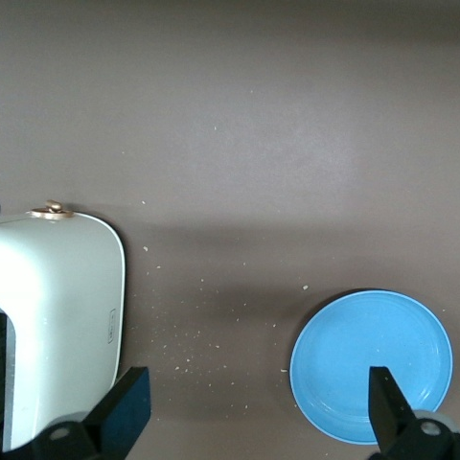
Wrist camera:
Give the lateral move that would center the gripper on the blue plate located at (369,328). Measure in inches. Answer in JSON. Positive means right. -> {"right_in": 4.5}
What distance along the pointing axis separates the jaws from the blue plate in inches? Answer in JSON. -> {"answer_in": 11.3}
Up or down relative to the camera picture to get the arm pointing at the toaster? Answer in JSON. -> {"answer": "up"}
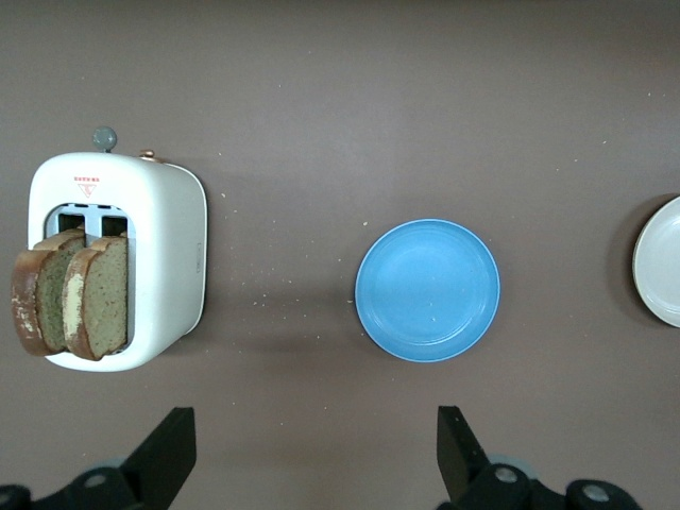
Give the lateral move that would center the gripper on the blue plate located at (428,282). Measure in inches. Answer in JSON. Positive means right. -> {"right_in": 5.0}
What distance along the pointing axis separates the jaws from the blue plate in inches? Answer in JSON. -> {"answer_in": 16.2}
